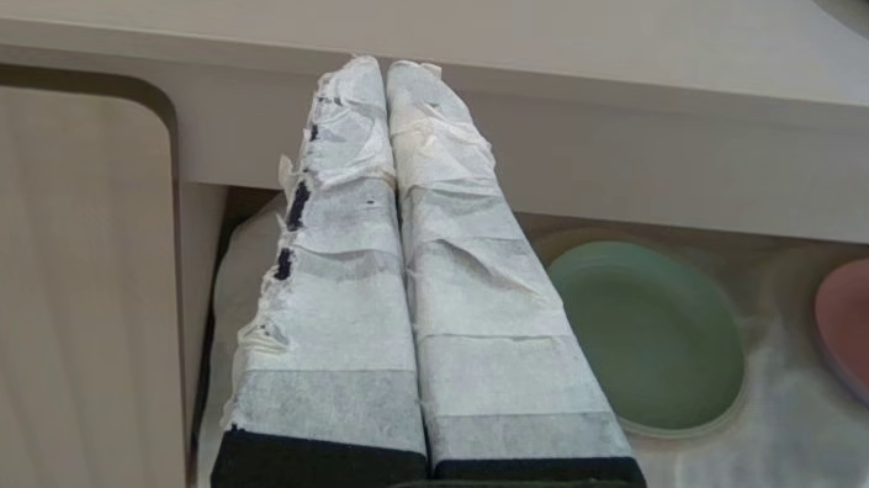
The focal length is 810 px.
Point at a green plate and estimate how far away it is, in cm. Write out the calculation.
Location: (652, 316)
Opposite edges: (613, 240), (708, 430)
Size in the image = sqrt((708 - 613)**2 + (430 - 240)**2) = 212 px
Real size ~ 19.5 cm
Depth = focal length * real size / size in the image = 810 * 19.5 / 212 = 74.5 cm
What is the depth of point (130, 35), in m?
0.349
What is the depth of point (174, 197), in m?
0.414
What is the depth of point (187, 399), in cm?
59.3
